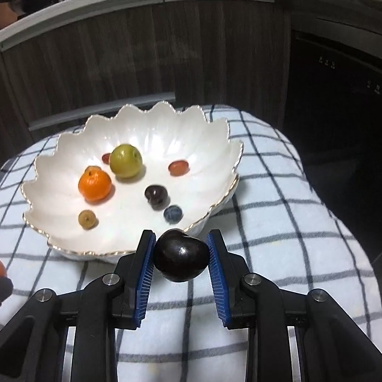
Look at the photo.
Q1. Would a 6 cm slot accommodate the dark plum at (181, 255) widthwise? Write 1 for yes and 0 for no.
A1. 1

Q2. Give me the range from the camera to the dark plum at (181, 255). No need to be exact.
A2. Depth: 10 cm.

